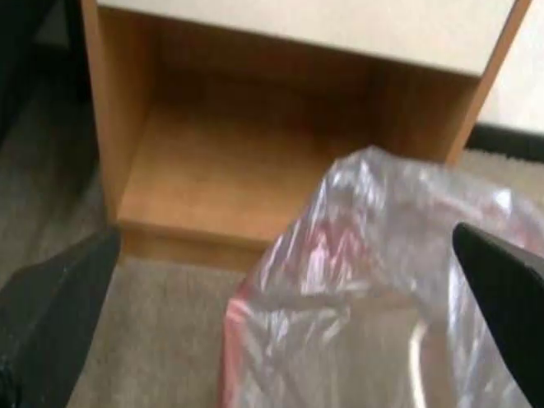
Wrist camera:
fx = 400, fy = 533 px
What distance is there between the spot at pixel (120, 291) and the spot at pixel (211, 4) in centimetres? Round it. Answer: 30 cm
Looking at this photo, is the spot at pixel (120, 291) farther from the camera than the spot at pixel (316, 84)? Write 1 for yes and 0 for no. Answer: 0
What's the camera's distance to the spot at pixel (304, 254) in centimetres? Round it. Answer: 25 cm
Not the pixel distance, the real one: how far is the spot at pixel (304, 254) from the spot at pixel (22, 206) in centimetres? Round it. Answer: 49 cm
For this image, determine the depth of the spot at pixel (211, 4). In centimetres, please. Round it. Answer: 36 cm
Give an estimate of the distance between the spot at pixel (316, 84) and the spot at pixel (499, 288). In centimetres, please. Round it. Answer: 66 cm
